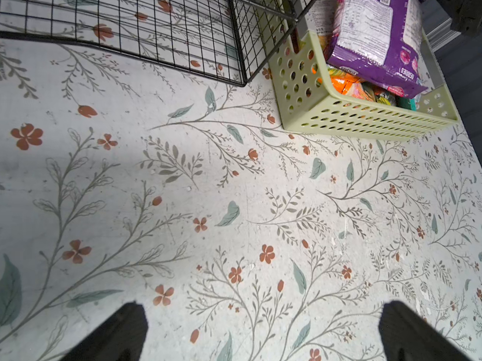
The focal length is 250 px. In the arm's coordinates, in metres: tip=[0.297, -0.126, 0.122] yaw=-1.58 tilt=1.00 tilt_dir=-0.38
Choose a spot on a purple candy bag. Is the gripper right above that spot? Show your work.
Purple candy bag: pixel (377, 20)
Going straight down, the gripper lands at: (184, 304)
Offset right in the picture ≈ 0.151 m
Offset up in the picture ≈ 0.263 m
Picture right, in the arm's axes = (cos(yaw), sin(yaw)) = (cos(-1.58), sin(-1.58)) = (-0.009, -1.000)
Picture up, in the arm's axes = (-sin(yaw), cos(yaw)) = (1.000, -0.009)
Move = offset right × picture right + offset up × picture up = 0.151 × (-0.009, -1.000) + 0.263 × (1.000, -0.009) = (0.262, -0.153) m
New position = tip + move = (0.297, -0.126) + (0.262, -0.153) = (0.559, -0.279) m
Length of the move = √(0.262² + (-0.153)²) = 0.303 m
Lined up (within 0.02 m)? 0.303 ≥ 0.02, so no
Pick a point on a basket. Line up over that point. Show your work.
Basket: pixel (358, 120)
Going straight down, the gripper lands at: (184, 304)
Offset right in the picture ≈ 0.169 m
Offset up in the picture ≈ 0.182 m
Picture right, in the arm's axes = (cos(yaw), sin(yaw)) = (cos(-1.58), sin(-1.58)) = (-0.009, -1.000)
Picture up, in the arm's axes = (-sin(yaw), cos(yaw)) = (1.000, -0.009)
Move = offset right × picture right + offset up × picture up = 0.169 × (-0.009, -1.000) + 0.182 × (1.000, -0.009) = (0.180, -0.171) m
New position = tip + move = (0.297, -0.126) + (0.180, -0.171) = (0.477, -0.297) m
Length of the move = √(0.180² + (-0.171)²) = 0.248 m
Already lined up (within 0.02 m)? 0.248 ≥ 0.02, so no
